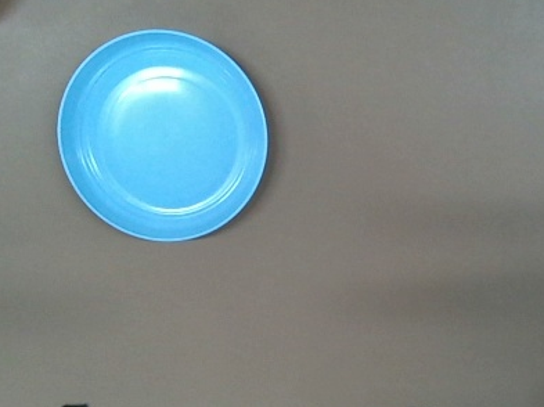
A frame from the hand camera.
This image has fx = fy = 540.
Along the viewing direction, how far away is point 424,44?
A) 21 centimeters
B) 51 centimeters
C) 33 centimeters
Answer: B
Work out how far point 46,190 is from the camera's viewpoint.
A) 6 centimeters
B) 26 centimeters
C) 13 centimeters
D) 55 centimeters
Answer: D
how far is point 46,190 from point 424,44 in real life
A) 23 centimeters
B) 40 centimeters
C) 14 centimeters
D) 8 centimeters
Answer: B
Tell me the distance between the camera and point 223,2.
A) 51 centimeters
B) 103 centimeters
Answer: A
Distance of point 266,255 from the lens?
A) 55 centimeters
B) 165 centimeters
C) 96 centimeters
Answer: A
Camera distance of point 254,313?
A) 57 centimeters
B) 118 centimeters
C) 246 centimeters
Answer: A
distance from camera to point 251,132?
A) 52 centimeters
B) 35 centimeters
C) 78 centimeters
Answer: A
